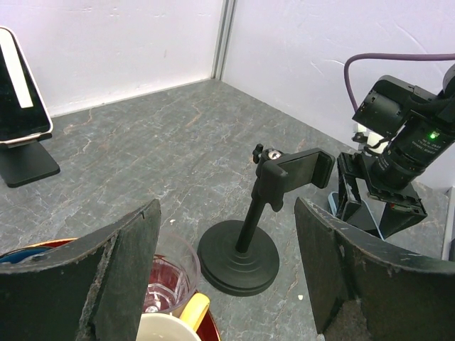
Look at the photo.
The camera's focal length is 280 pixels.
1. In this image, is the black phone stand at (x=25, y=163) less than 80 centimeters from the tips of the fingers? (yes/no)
yes
